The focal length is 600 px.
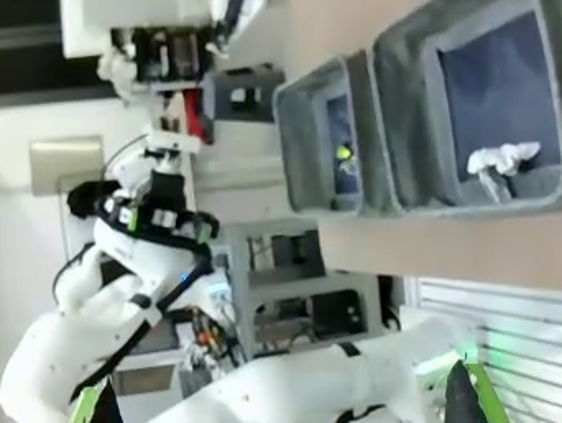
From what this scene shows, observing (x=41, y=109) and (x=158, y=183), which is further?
(x=41, y=109)

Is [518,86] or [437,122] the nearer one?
[518,86]

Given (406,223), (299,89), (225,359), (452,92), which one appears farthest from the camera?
(225,359)

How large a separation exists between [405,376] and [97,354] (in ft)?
1.597

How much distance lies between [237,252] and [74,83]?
4007 mm

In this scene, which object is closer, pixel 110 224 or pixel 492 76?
pixel 492 76

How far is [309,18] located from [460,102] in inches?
18.64

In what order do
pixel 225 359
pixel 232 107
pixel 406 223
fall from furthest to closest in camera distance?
pixel 232 107
pixel 225 359
pixel 406 223

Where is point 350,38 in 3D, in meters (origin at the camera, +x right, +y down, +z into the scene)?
(0.112, -0.274, 0.930)

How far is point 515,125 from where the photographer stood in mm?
595

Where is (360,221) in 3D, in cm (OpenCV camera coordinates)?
(12.9, 1.6, 97.4)

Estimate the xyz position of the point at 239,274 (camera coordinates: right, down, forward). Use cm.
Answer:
(-15.9, 23.8, 228.5)

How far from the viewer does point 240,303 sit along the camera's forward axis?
2258 millimetres

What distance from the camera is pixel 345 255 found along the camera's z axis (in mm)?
1042

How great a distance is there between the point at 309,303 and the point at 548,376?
6.427ft

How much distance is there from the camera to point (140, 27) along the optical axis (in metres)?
4.595

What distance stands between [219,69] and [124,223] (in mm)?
3271

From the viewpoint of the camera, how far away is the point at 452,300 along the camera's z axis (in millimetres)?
989

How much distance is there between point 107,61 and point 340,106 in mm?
4237

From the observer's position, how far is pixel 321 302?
2.678 metres

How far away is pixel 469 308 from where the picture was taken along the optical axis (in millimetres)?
941

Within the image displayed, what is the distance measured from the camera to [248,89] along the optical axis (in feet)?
12.264

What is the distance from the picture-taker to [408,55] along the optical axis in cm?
71.0
